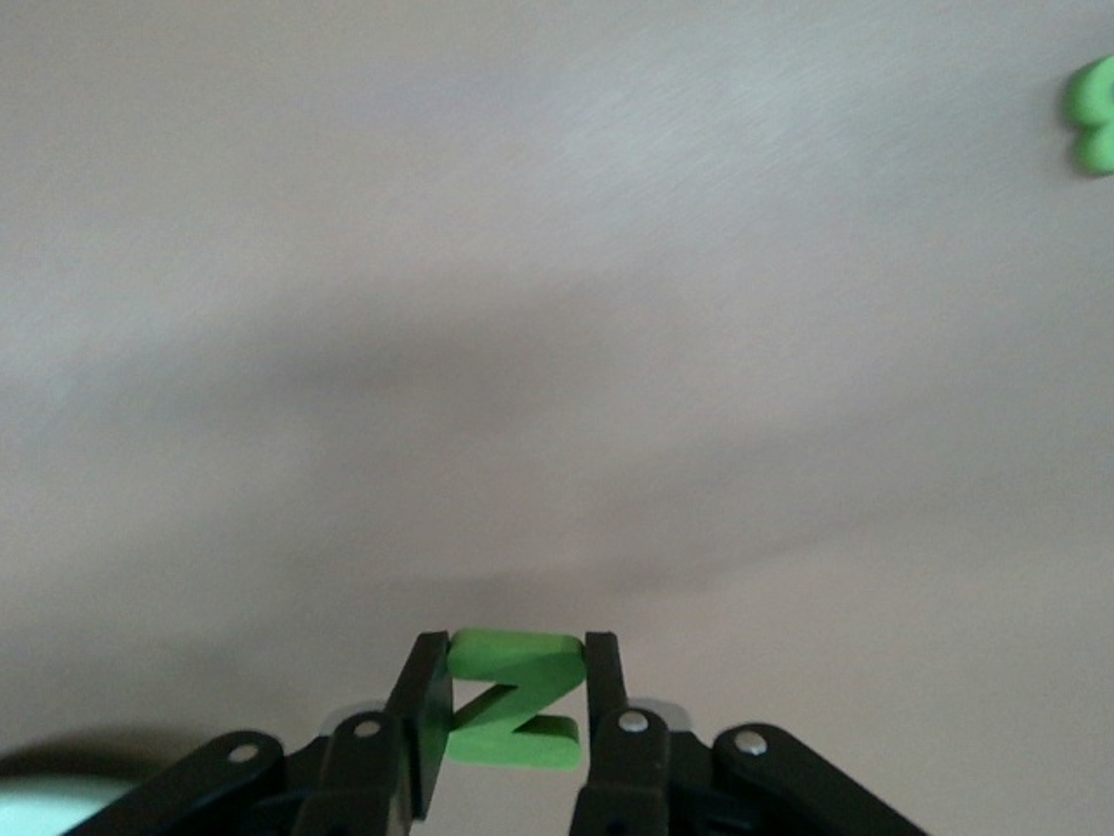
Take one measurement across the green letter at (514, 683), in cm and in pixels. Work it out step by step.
Actual size ≈ 3.0 cm
Endpoints: (510, 765), (518, 632)
Size in the image = √((518 - 510)² + (765 - 632)²) = 133 px
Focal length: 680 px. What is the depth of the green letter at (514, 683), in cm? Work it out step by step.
Depth = focal length × actual size / size in the image = 680 × 3.0 / 133 = 15.3 cm
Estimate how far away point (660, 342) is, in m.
0.202
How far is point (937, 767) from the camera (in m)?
0.242
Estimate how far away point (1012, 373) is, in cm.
20.7
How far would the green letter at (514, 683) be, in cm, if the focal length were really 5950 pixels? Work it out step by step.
Depth = focal length × actual size / size in the image = 5950 × 3.0 / 133 = 134.2 cm
